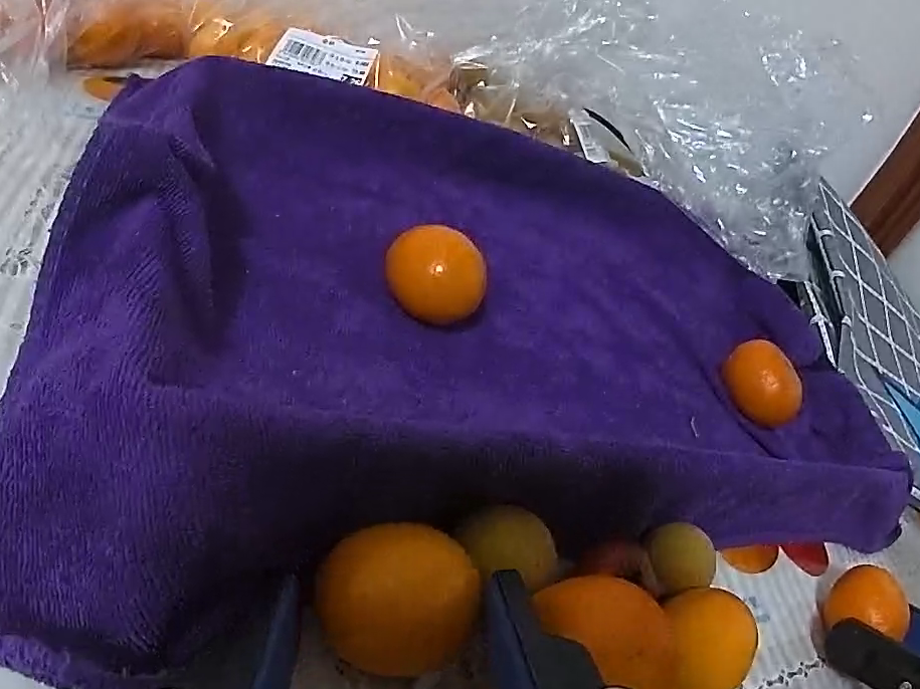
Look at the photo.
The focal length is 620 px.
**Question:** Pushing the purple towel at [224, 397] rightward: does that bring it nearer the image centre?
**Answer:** Yes.

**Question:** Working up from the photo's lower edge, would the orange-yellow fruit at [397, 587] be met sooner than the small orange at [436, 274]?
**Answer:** Yes.

